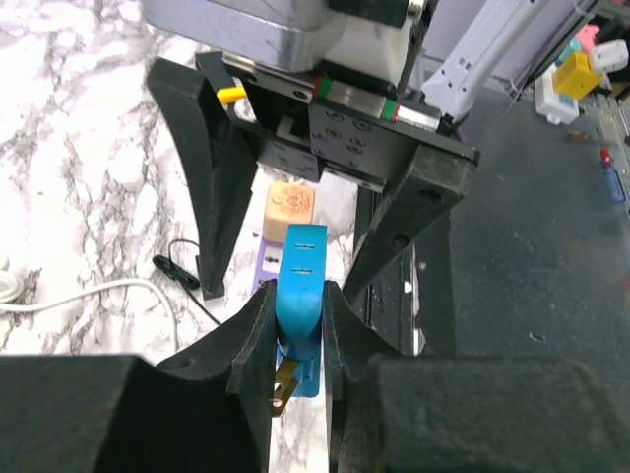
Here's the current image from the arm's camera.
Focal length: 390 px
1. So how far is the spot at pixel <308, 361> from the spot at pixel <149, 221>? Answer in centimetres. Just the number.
42.7
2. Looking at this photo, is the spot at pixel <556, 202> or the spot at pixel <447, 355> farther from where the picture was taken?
spot at pixel <556, 202>
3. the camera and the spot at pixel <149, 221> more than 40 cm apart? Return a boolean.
true
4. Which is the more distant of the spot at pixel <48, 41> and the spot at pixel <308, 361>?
spot at pixel <48, 41>
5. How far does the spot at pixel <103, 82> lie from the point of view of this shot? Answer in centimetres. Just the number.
58.6
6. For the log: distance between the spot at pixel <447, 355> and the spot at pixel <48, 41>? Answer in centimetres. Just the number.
75.8
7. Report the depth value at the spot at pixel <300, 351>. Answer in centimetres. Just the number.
13.8
